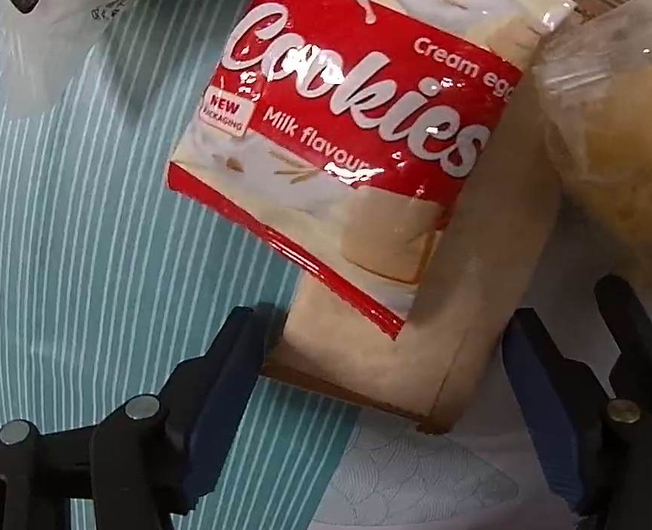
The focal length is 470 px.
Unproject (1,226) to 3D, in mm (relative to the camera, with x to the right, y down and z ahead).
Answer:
(-92, -7, 108)

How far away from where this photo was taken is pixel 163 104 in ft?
0.32

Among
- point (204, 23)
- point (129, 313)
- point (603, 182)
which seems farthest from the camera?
point (129, 313)

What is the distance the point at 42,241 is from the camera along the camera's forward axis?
0.11 m

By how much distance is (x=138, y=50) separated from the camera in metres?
0.09

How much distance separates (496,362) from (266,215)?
7.0 cm

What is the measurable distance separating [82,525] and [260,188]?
15.6 centimetres

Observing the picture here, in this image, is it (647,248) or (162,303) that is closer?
(647,248)

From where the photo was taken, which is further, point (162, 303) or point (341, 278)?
point (162, 303)

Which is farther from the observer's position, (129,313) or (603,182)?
(129,313)

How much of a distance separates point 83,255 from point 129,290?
15 millimetres

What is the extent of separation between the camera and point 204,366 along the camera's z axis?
89 millimetres

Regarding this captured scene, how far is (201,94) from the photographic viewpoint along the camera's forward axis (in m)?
0.10

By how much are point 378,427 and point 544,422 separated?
4.9 centimetres

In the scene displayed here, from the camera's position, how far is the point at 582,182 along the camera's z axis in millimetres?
74

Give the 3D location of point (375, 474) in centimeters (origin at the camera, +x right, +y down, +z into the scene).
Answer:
(1.2, 6.0, 12.3)

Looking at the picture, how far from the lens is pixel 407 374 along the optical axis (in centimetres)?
10.0

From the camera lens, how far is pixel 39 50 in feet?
0.30

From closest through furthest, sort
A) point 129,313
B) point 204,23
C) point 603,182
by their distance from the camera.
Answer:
point 603,182, point 204,23, point 129,313

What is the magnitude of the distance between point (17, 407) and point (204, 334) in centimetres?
8.2

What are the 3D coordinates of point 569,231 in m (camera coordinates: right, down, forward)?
(0.058, -0.007, 0.101)

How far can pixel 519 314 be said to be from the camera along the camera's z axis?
9.8cm

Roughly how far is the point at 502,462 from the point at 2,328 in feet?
0.50
